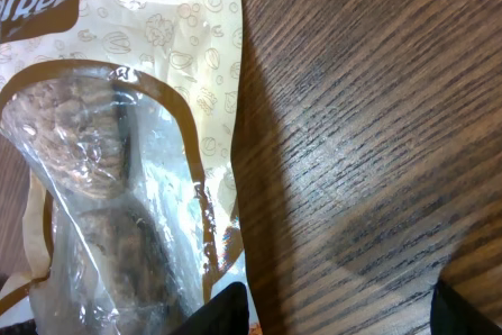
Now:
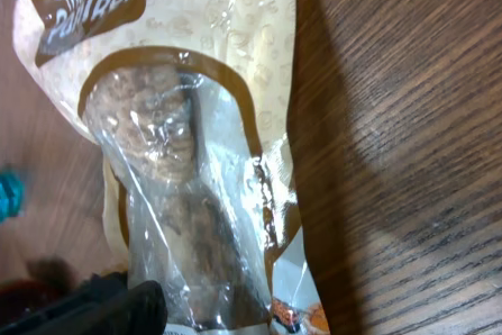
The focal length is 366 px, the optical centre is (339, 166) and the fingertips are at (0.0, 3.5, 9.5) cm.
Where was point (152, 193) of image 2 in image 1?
[76, 208]
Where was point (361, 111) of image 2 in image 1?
[287, 107]
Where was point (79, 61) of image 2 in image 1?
out of view
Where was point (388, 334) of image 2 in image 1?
out of view
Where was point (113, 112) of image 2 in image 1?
[32, 121]
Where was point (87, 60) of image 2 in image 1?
[6, 65]
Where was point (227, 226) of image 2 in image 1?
[162, 246]
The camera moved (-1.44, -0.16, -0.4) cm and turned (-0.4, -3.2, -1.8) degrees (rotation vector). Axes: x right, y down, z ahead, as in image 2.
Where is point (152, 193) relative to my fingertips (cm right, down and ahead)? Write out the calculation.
Same point in image 1: (76, 208)
Lens distortion: small
Without the rotation = (76, 208) rotated by (0.4, 3.2, 1.8) degrees = (105, 196)
Disparity in x = 105 − 152 = -47 px
Pixels from centre = 105 − 339 = -234 px
Depth = (focal length × move right − pixels from centre × move ahead) ÷ disparity = (366 × (-1.44) − (-234) × (-0.4)) ÷ (-47) = (-527.04 − 93.6) ÷ (-47) = -620.64 ÷ (-47) = 13.2 cm
Right of the camera = (x − centre x) × depth ÷ focal length = (152 − 339) × 13.2 ÷ 366 = -6.7 cm
Down from the camera = (y − centre y) × depth ÷ focal length = (193 − 166) × 13.2 ÷ 366 = 1.0 cm
Offset = (right, down, depth) − fingertips = (-6.7, 1.0, 13.2) − (0.0, 3.5, 9.5) = (-6.7, -2.5, 3.7) cm
Between the fingers? no
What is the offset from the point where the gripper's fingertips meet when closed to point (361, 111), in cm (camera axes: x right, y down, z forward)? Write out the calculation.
Same point in image 1: (287, 107)
Lens distortion: small
Without the rotation = (287, 107) rotated by (0.4, 3.2, 1.8) degrees = (310, 103)
Disparity in x = 310 − 361 = -51 px
Pixels from centre = 310 − 339 = -29 px
Depth = (focal length × move right − pixels from centre × move ahead) ÷ disparity = (366 × (-1.44) − (-29) × (-0.4)) ÷ (-51) = (-527.04 − 11.6) ÷ (-51) = -538.64 ÷ (-51) = 10.6 cm
Right of the camera = (x − centre x) × depth ÷ focal length = (361 − 339) × 10.6 ÷ 366 = 0.6 cm
Down from the camera = (y − centre y) × depth ÷ focal length = (111 − 166) × 10.6 ÷ 366 = -1.6 cm
Offset = (right, down, depth) − fingertips = (0.6, -1.6, 10.6) − (0.0, 3.5, 9.5) = (0.6, -5.1, 1.1) cm
Between the fingers? no
